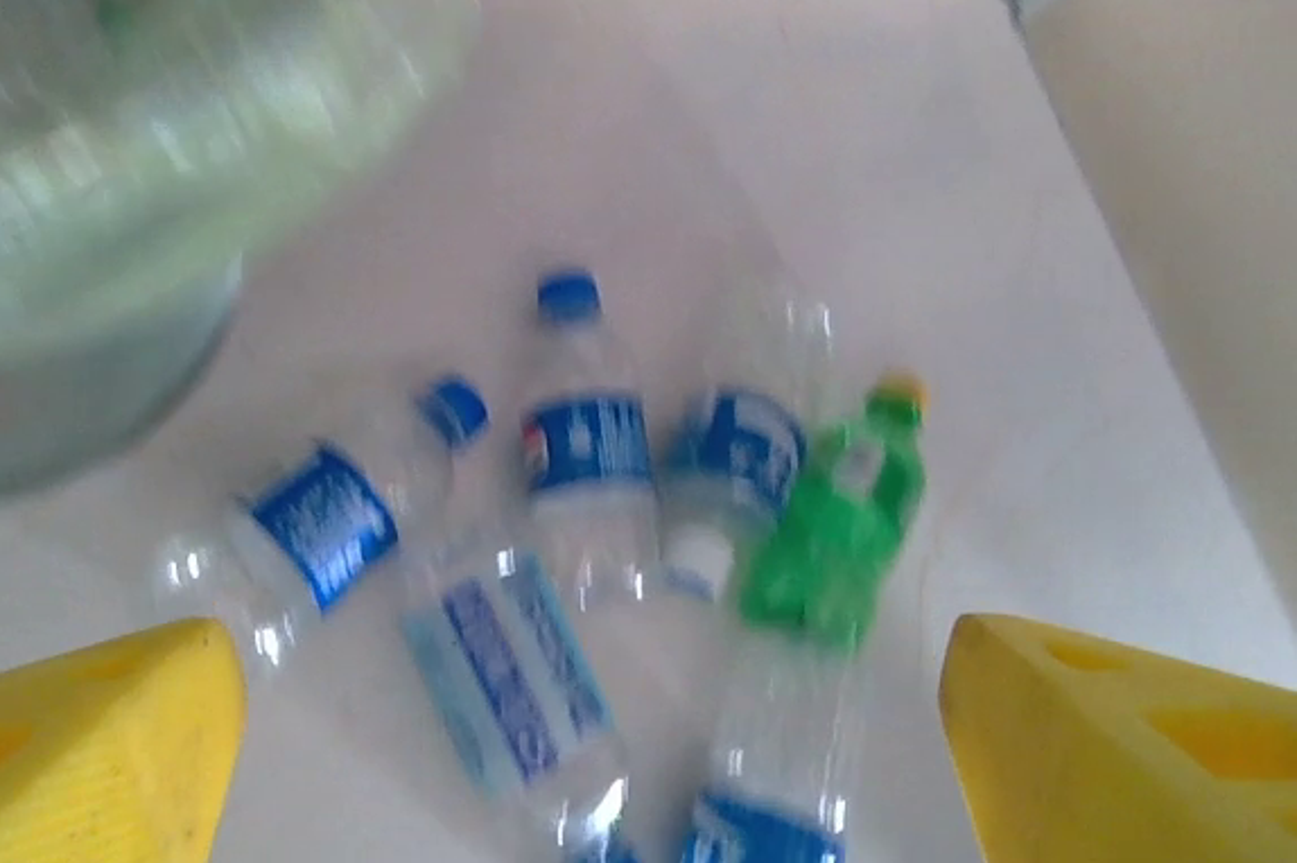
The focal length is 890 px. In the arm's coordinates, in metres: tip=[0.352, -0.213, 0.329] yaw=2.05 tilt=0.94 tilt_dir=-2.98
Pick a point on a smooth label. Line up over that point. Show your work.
Smooth label: at (319, 509)
Spot straight below the gripper: (291, 716)
Offset right in the picture ≈ -0.004 m
Offset up in the picture ≈ 0.071 m
Picture right, in the arm's axes = (cos(yaw), sin(yaw)) = (cos(2.05), sin(2.05)) = (-0.461, 0.887)
Picture up, in the arm's axes = (-sin(yaw), cos(yaw)) = (-0.887, -0.461)
Move = offset right × picture right + offset up × picture up = -0.004 × (-0.461, 0.887) + 0.071 × (-0.887, -0.461) = (-0.061, -0.036) m
New position = tip + move = (0.352, -0.213) + (-0.061, -0.036) = (0.291, -0.249) m
Length of the move = √((-0.061)² + (-0.036)²) = 0.071 m
Lined up to begin with (within 0.02 m)? 0.071 ≥ 0.02, so no
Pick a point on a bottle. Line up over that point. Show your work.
Bottle: at (586, 446)
Spot straight below the gripper: (291, 716)
Offset right in the picture ≈ 0.105 m
Offset up in the picture ≈ 0.107 m
Picture right, in the arm's axes = (cos(yaw), sin(yaw)) = (cos(2.05), sin(2.05)) = (-0.461, 0.887)
Picture up, in the arm's axes = (-sin(yaw), cos(yaw)) = (-0.887, -0.461)
Move = offset right × picture right + offset up × picture up = 0.105 × (-0.461, 0.887) + 0.107 × (-0.887, -0.461) = (-0.143, 0.044) m
New position = tip + move = (0.352, -0.213) + (-0.143, 0.044) = (0.209, -0.169) m
Length of the move = √((-0.143)² + 0.044²) = 0.150 m
Lined up to begin with (within 0.02 m)? 0.150 ≥ 0.02, so no
